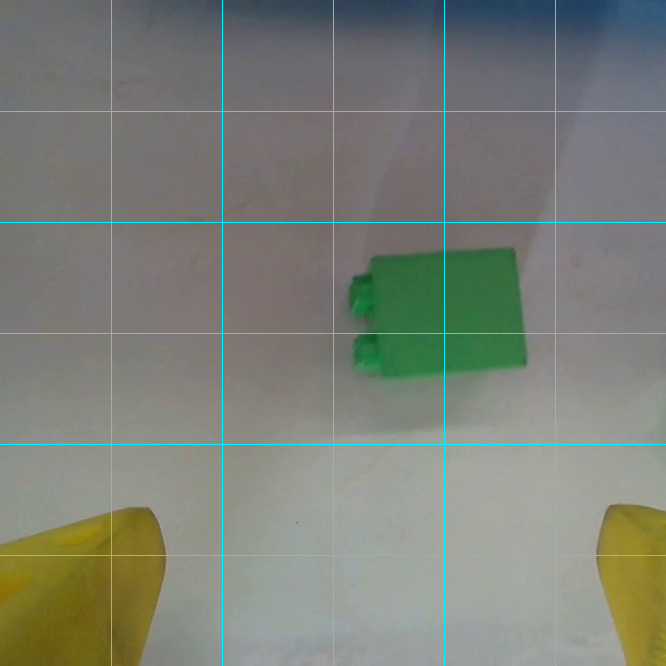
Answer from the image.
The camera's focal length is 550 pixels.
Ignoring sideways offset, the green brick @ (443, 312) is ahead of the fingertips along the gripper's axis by 6 cm.
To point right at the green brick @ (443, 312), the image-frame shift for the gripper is up.
